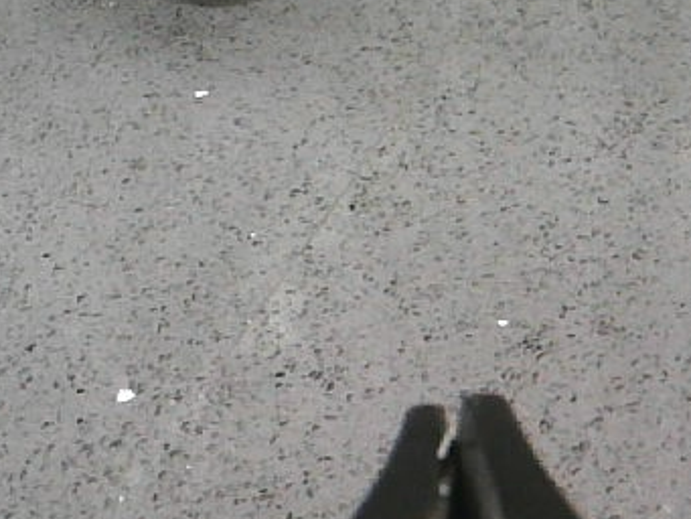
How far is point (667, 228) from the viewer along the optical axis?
1.001 ft

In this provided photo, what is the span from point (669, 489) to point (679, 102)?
14.8 centimetres

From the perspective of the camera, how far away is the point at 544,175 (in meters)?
0.329

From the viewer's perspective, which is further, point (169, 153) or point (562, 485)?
point (169, 153)

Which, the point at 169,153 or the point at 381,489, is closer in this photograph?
the point at 381,489

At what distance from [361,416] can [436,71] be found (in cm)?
14.8

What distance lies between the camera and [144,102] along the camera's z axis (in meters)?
0.387

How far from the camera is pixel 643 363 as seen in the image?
276 millimetres

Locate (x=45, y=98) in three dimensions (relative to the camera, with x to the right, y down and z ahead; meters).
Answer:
(-0.115, -0.063, 0.399)

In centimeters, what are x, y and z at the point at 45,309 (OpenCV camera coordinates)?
(-9.3, 1.5, 32.9)

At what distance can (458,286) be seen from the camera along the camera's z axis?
30.5 cm

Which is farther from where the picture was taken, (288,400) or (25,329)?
(25,329)

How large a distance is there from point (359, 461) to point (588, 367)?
0.226 feet

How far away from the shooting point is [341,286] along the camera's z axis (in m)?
0.314

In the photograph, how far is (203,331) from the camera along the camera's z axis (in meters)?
0.311

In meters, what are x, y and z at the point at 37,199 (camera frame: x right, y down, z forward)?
(-0.106, -0.021, 0.362)

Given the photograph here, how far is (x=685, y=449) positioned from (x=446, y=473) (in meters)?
0.184

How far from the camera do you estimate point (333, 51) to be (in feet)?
1.277

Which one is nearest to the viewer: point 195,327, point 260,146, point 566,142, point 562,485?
point 562,485

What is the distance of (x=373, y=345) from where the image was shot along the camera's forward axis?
0.974 ft

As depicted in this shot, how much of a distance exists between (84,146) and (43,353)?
0.091m

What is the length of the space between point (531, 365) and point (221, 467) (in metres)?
0.090

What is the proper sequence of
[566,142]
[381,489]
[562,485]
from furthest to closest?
[566,142] → [562,485] → [381,489]
